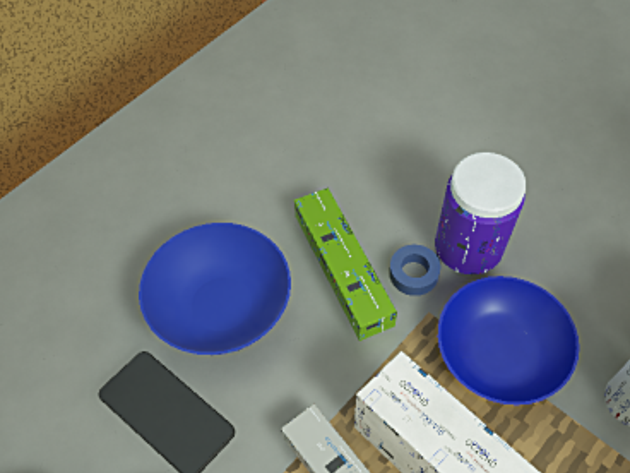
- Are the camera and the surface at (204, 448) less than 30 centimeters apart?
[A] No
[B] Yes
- A
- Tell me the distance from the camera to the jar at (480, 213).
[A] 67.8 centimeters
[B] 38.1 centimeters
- A
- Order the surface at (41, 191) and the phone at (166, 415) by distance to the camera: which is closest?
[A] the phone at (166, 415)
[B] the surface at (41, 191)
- A
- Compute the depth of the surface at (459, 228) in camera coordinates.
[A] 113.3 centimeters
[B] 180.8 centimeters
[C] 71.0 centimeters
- C
